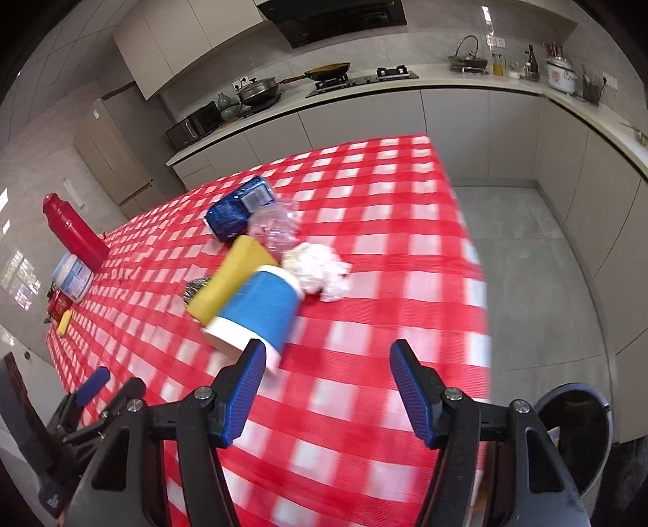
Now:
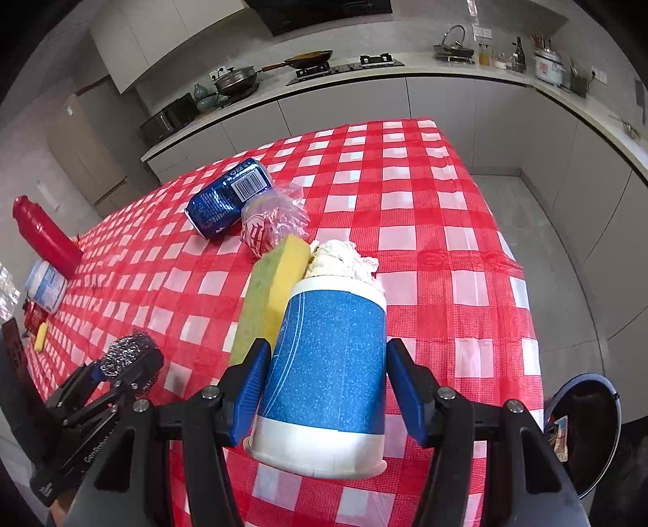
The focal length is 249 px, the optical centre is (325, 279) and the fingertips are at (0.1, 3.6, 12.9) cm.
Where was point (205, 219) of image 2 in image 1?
[220, 225]
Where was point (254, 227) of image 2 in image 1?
[255, 234]
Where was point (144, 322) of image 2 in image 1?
[165, 307]
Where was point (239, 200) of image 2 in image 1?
[247, 211]
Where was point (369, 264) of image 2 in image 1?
[340, 267]
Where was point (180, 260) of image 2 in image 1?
[198, 259]
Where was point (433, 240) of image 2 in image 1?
[399, 246]
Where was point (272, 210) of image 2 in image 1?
[268, 221]
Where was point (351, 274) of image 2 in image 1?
[321, 270]
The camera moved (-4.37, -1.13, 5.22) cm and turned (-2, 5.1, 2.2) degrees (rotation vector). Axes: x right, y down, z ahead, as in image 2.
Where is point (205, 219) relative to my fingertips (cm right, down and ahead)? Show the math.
Same point in image 1: (220, 225)
Lens distortion: too large to triangulate
Estimated depth ≈ 26.4 cm
Right of the camera ≈ -14.2 cm
Down from the camera ≈ -7.2 cm
Offset = (right, down, depth) − fingertips = (-14.2, -7.2, 26.4) − (0.1, 3.6, 12.9) = (-14.3, -10.8, 13.5) cm
Between the fingers? no
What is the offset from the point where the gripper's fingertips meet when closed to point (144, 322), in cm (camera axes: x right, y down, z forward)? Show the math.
Same point in image 1: (165, 307)
Lens distortion: too large to triangulate
Estimated depth ≈ 25.6 cm
Right of the camera ≈ -23.3 cm
Down from the camera ≈ 5.5 cm
Offset = (right, down, depth) − fingertips = (-23.3, 5.5, 25.6) − (0.1, 3.6, 12.9) = (-23.4, 1.9, 12.7) cm
Between the fingers? no
